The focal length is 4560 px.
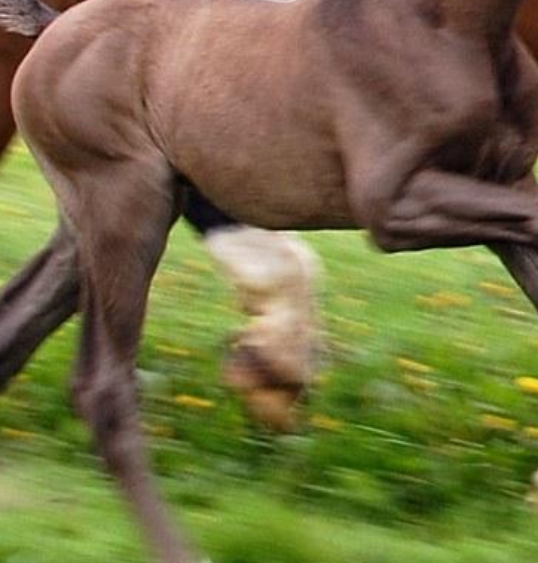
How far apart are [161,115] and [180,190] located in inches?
12.5

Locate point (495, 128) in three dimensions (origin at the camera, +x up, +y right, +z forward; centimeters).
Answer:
(28, 41, 833)

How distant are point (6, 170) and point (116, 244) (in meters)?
9.05

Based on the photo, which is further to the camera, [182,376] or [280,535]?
[182,376]

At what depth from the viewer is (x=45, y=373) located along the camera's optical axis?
1171 cm

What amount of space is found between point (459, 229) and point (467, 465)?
241cm

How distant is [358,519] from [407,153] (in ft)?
6.34

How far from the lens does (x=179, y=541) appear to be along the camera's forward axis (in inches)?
339

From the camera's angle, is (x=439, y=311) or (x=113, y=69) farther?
(x=439, y=311)

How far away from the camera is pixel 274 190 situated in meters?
8.62

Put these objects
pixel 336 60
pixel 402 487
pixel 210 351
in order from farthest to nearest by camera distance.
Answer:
pixel 210 351 → pixel 402 487 → pixel 336 60

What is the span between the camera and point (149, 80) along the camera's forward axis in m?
8.72

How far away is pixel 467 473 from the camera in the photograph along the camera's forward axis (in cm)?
1043

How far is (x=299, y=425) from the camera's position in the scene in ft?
36.3

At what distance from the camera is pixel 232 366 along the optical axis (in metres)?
11.0

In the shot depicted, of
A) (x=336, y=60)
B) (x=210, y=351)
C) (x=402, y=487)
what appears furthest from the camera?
(x=210, y=351)

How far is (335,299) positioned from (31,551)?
4071 mm

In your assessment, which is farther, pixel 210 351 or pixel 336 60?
pixel 210 351

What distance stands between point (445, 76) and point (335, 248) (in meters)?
6.24

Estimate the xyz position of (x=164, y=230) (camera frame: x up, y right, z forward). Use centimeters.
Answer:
(10, -20, 888)

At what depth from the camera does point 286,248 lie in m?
11.4

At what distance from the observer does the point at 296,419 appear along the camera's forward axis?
11.1 m

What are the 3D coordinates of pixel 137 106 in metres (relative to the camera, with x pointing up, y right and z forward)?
(0.34, -0.25, 8.74)
